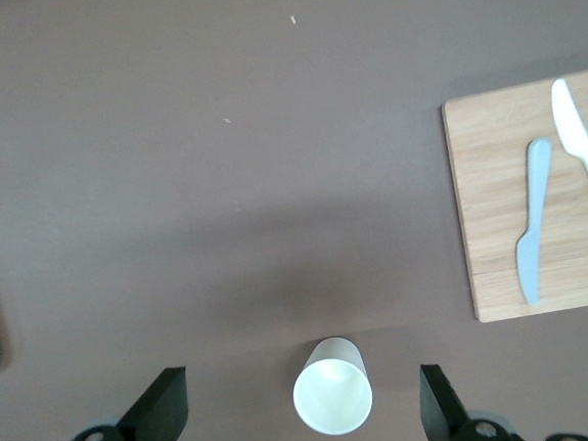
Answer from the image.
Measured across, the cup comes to 80mm.
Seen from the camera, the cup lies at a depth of 433mm.
